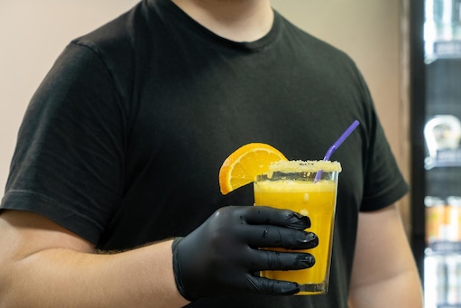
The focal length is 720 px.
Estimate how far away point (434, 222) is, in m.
3.273
